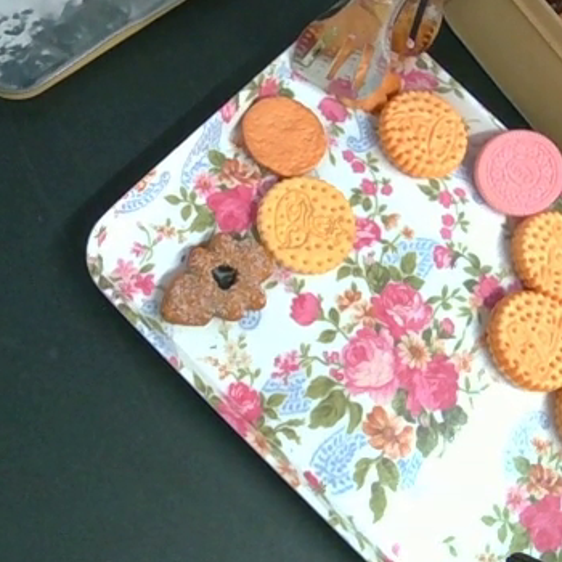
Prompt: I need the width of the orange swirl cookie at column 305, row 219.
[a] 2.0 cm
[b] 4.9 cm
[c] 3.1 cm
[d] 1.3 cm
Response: b

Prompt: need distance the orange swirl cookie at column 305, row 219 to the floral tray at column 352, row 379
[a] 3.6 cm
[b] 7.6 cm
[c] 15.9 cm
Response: b

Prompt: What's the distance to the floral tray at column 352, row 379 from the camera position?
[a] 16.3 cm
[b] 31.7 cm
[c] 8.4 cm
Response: b

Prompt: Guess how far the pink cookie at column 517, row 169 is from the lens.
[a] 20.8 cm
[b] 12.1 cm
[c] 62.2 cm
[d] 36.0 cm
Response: d

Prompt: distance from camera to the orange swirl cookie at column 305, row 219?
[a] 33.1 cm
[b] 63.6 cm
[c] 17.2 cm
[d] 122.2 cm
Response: a

